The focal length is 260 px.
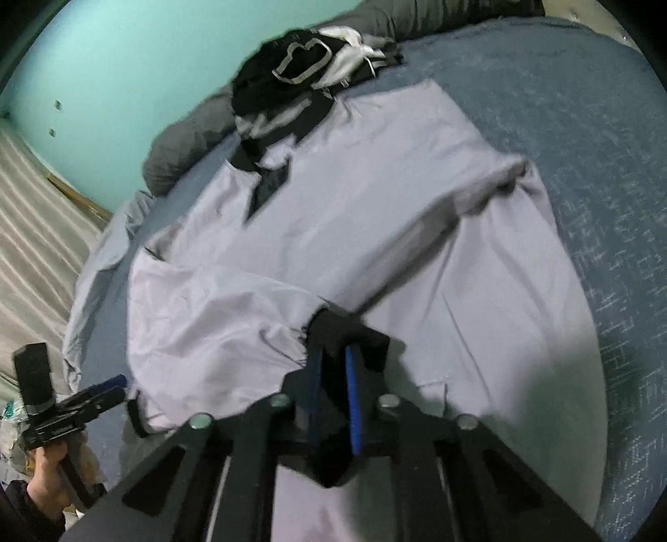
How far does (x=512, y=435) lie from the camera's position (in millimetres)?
69

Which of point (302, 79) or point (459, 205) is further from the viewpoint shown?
point (302, 79)

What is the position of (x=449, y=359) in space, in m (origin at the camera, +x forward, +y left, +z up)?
(0.104, -0.052, -0.033)

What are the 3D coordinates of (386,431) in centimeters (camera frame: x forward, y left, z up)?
(6.7, -1.6, -4.4)

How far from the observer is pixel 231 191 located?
0.34 m

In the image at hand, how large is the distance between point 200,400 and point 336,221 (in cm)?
16.4

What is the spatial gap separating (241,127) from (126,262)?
75.7cm

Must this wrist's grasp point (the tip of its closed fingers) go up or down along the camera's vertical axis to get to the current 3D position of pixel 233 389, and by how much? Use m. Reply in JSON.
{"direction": "down", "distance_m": 0.034}

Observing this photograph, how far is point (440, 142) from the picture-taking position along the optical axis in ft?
0.50

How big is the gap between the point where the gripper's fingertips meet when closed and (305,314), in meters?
0.03

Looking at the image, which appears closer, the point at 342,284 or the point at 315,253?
the point at 342,284

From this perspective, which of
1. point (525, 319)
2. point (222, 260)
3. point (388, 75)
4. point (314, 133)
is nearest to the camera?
point (525, 319)

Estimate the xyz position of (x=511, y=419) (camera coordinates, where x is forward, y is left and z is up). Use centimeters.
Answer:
(7.3, -7.0, -5.3)

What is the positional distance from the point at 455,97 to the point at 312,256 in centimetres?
26.4

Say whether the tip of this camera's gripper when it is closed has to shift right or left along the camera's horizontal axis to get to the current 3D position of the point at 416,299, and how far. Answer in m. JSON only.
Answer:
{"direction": "right", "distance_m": 0.043}

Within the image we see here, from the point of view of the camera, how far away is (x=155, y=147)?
30.82 inches

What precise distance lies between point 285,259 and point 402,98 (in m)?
0.24

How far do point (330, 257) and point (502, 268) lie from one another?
9.9 centimetres

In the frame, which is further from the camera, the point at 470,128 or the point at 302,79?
the point at 302,79

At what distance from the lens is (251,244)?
0.734 feet

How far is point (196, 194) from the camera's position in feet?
1.82

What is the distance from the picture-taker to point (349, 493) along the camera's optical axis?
91 mm

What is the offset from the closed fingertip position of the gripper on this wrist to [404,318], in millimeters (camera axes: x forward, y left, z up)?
(1, -36, 19)

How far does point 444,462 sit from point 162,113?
151.9 cm

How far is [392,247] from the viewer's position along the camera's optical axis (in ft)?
0.44

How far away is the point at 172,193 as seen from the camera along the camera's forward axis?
2.778 feet

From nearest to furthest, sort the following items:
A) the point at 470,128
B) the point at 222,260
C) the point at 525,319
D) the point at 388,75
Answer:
the point at 525,319, the point at 470,128, the point at 222,260, the point at 388,75
